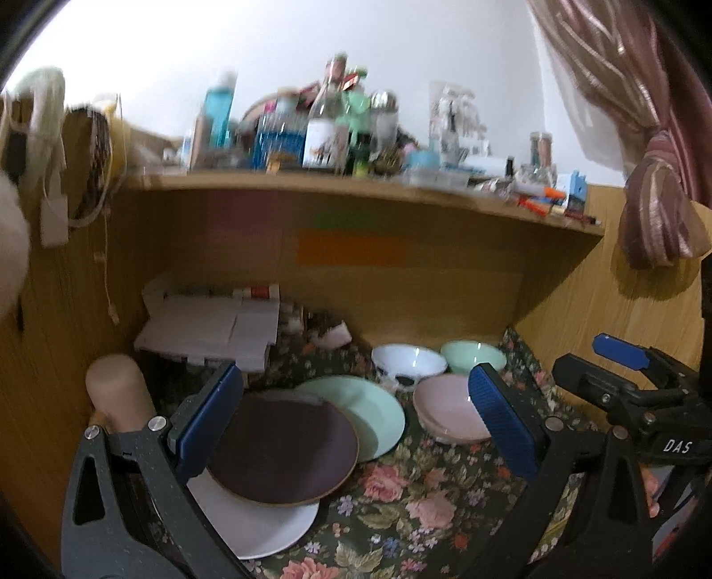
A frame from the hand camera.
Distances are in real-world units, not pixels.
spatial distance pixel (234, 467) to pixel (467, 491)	11.7 inches.
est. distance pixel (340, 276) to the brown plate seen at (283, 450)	12.8 inches.
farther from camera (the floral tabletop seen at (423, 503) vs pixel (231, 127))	Pixel (231, 127).
